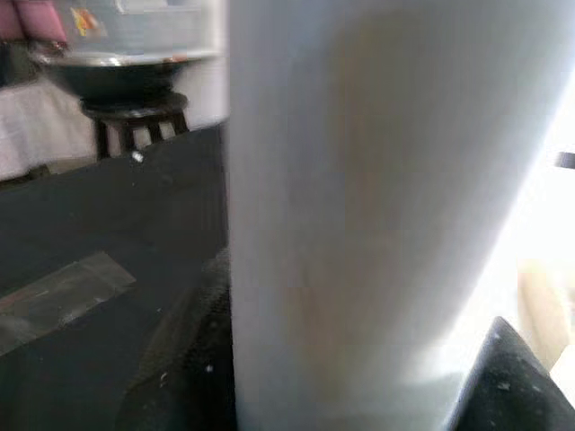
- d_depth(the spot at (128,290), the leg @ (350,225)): 204 mm
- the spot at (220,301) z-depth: 64 mm
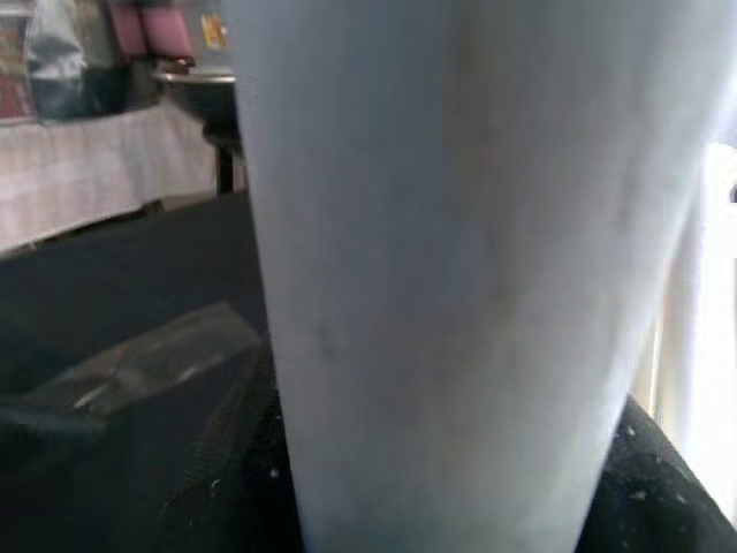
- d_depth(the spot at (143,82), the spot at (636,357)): 715 mm
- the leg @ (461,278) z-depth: 48 mm
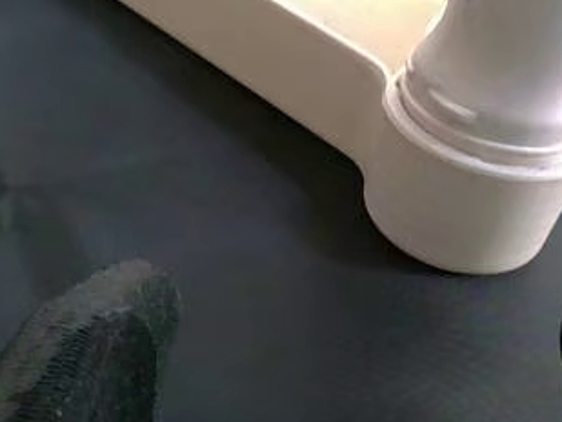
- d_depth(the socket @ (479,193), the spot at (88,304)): 84 mm
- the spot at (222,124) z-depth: 226 mm
